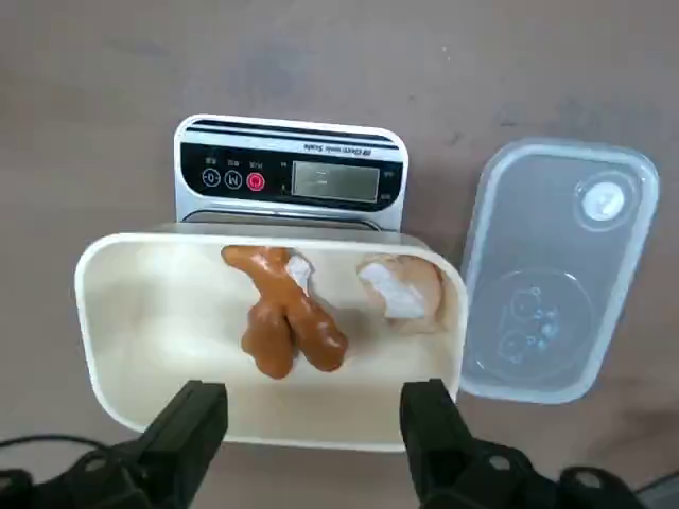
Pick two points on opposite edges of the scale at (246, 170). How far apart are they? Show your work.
Physical size: about 14.6 cm
Edge pixels: (175, 167), (405, 177)
Size in the image = sqrt((405 - 175)^2 + (177 - 167)^2) = 230 px
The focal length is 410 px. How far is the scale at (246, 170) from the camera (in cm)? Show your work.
Distance = focal length * physical size / size in the image = 410 * 14.6 / 230 = 26.0 cm
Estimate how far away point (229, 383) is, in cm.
26.7
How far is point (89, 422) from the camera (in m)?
0.349
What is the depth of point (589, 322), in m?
0.298
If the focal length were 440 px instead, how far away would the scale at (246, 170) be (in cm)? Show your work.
Distance = focal length * physical size / size in the image = 440 * 14.6 / 230 = 27.9 cm
